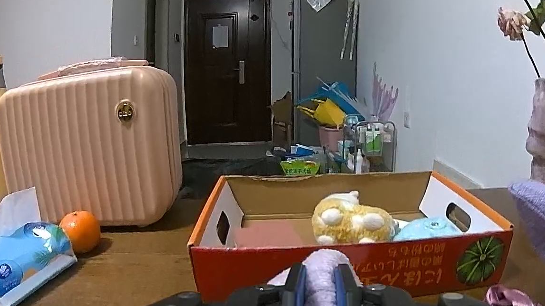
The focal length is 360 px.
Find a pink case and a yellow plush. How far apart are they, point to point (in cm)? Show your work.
Pink case: pixel (86, 148), depth ~ 42.6 cm
Yellow plush: pixel (352, 221), depth ~ 42.6 cm
Difference in the image plane ~ 38.6 cm
Depth difference = 42.6 - 42.6 = 0.0 cm
Distance = sqrt(difference in the image plane**2 + depth difference**2) = sqrt(38.6**2 + 0.0**2) = 38.6 cm
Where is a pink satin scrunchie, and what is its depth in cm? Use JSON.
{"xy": [515, 301], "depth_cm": 25.3}
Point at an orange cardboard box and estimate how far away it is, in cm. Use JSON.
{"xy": [406, 269], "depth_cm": 33.2}
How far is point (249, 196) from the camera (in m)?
0.527
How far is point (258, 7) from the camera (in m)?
4.302
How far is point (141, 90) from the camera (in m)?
0.421
